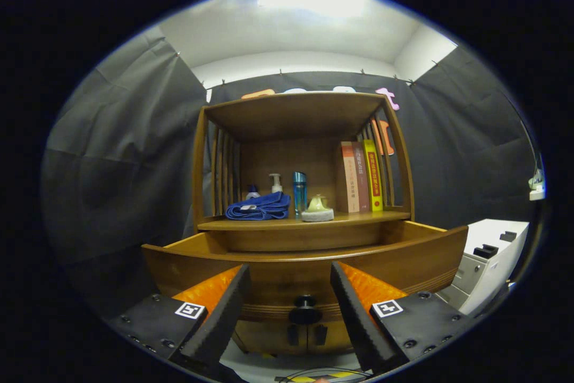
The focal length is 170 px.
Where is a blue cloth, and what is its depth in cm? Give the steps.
Location: (271, 204)
Edge pixels: (227, 208), (289, 204)
Span in pixels = √((289 - 227)² + (208 - 204)²) = 62 px
Real span ≈ 19.7 cm
Depth = focal length × real span / span in pixels = 170 × 19.7 / 62 = 54.0 cm
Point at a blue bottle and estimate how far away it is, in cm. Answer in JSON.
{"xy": [300, 177], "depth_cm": 72.5}
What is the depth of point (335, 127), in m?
0.669
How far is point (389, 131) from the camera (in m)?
1.113
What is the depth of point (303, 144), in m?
0.800
